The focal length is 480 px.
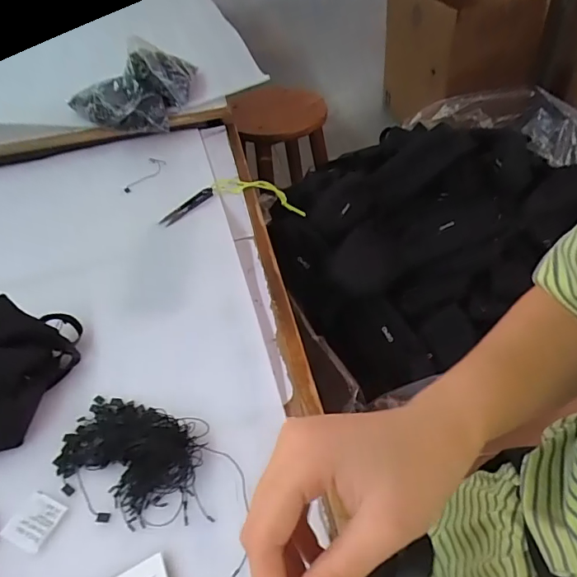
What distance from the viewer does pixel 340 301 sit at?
29.02 inches

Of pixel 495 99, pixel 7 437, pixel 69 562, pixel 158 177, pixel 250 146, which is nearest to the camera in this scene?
pixel 69 562

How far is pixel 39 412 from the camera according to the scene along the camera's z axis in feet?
1.518

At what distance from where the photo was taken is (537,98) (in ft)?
3.349

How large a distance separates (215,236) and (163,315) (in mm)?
127

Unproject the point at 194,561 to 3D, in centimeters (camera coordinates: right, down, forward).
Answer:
(-7.0, 20.5, 35.7)

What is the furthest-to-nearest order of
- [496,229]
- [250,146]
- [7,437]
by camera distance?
[250,146] → [496,229] → [7,437]

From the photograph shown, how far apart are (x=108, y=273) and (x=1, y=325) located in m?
0.135

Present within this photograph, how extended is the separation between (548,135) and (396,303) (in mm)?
579

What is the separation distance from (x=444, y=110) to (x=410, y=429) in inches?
40.28

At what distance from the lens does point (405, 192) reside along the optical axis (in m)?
0.860

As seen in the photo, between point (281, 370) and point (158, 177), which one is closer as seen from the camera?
point (281, 370)

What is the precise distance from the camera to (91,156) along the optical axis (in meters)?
0.753

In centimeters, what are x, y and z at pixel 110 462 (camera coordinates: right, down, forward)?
(-15.5, 15.1, 41.5)

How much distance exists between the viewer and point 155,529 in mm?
377

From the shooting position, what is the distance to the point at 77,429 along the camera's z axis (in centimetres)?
44.6

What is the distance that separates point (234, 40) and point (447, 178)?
2.037 feet

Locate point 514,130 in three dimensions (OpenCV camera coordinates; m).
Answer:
(0.498, -0.348, 1.049)

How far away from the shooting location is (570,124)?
38.31 inches

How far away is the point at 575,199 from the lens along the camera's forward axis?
82.1cm

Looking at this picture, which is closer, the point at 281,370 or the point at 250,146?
the point at 281,370

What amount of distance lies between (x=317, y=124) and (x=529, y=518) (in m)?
1.121

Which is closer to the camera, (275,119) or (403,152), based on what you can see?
(403,152)
